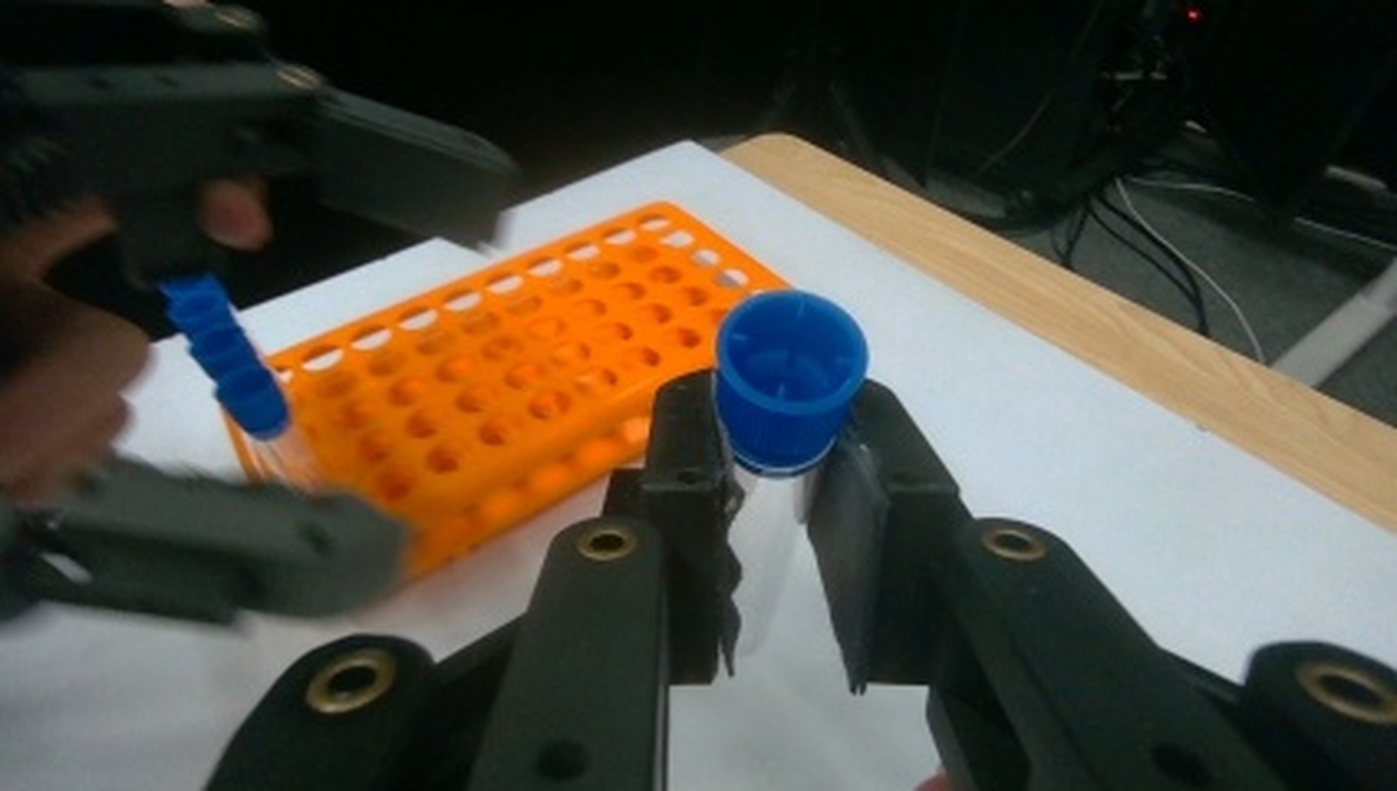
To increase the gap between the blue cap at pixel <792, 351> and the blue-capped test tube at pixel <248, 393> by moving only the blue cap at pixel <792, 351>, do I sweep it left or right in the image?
right

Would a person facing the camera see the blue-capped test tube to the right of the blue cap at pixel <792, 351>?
yes

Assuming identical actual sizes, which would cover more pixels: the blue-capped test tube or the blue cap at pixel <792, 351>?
the blue cap

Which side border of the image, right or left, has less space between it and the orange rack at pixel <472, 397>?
left

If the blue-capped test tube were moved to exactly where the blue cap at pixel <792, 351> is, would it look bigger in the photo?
yes

